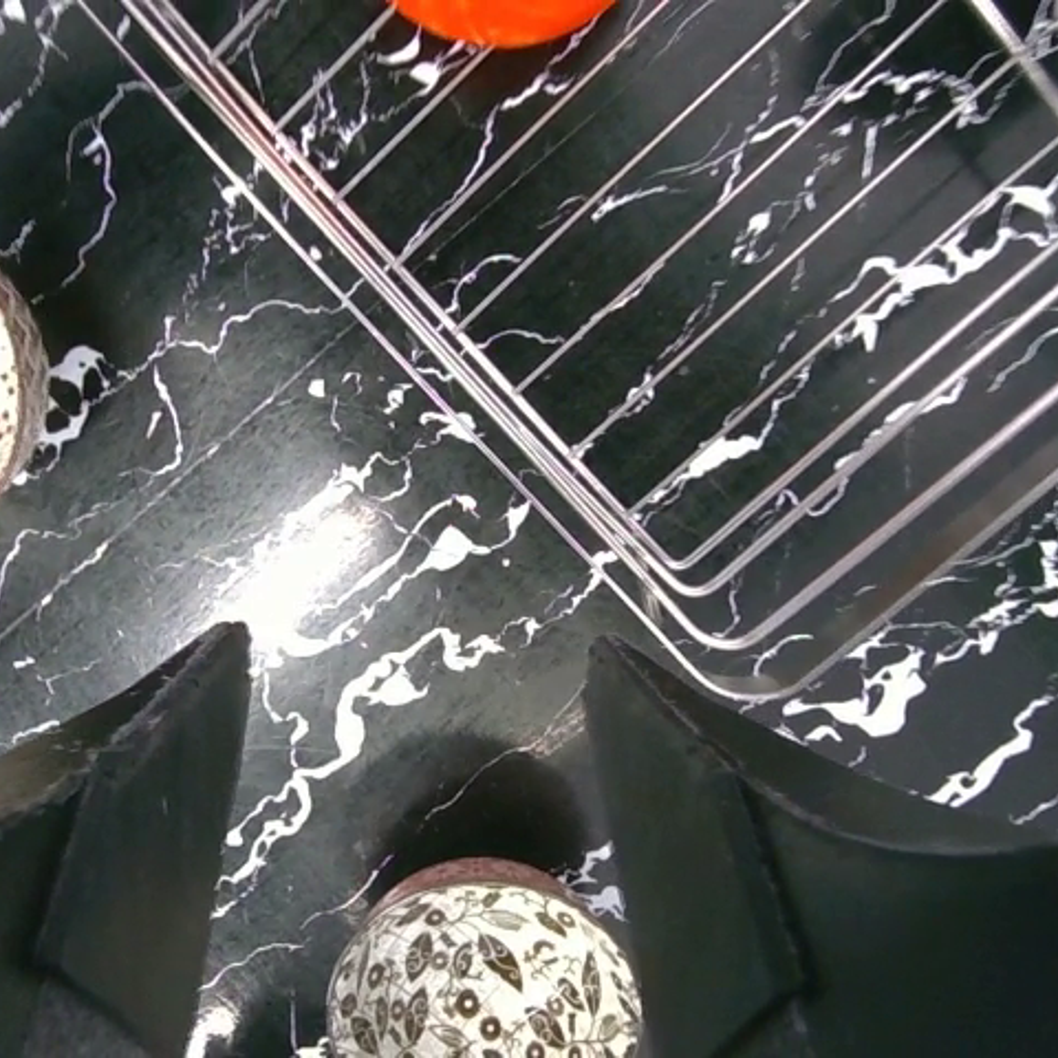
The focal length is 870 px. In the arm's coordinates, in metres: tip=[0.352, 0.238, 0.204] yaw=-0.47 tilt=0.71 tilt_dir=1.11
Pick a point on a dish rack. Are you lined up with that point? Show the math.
Dish rack: at (772, 435)
Going straight down, the gripper lands at: (421, 512)
Offset right in the picture: about 0.134 m
Offset up in the picture: about 0.029 m
Picture right, in the arm's axes = (cos(yaw), sin(yaw)) = (cos(-0.47), sin(-0.47)) = (0.892, -0.453)
Picture up, in the arm's axes = (-sin(yaw), cos(yaw)) = (0.453, 0.892)
Move = offset right * picture right + offset up * picture up = 0.134 * (0.892, -0.453) + 0.029 * (0.453, 0.892) = (0.133, -0.035) m
Goal = tip + move = (0.352, 0.238) + (0.133, -0.035) = (0.485, 0.203) m
Distance to move = sqrt(0.133^2 + (-0.035)^2) = 0.138 m
Lined up (within 0.02 m)? 0.138 >= 0.02, so no
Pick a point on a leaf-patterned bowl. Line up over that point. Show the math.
Leaf-patterned bowl: at (479, 959)
Going straight down, the gripper lands at: (421, 512)
Offset right in the picture: about 0.023 m
Offset up in the picture: about -0.188 m
Picture right, in the arm's axes = (cos(yaw), sin(yaw)) = (cos(-0.47), sin(-0.47)) = (0.892, -0.453)
Picture up, in the arm's axes = (-sin(yaw), cos(yaw)) = (0.453, 0.892)
Move = offset right * picture right + offset up * picture up = 0.023 * (0.892, -0.453) + (-0.188) * (0.453, 0.892) = (-0.065, -0.178) m
Goal = tip + move = (0.352, 0.238) + (-0.065, -0.178) = (0.287, 0.060) m
Distance to move = sqrt((-0.065)^2 + (-0.178)^2) = 0.189 m
Lined up to begin with (within 0.02 m)? 0.189 >= 0.02, so no
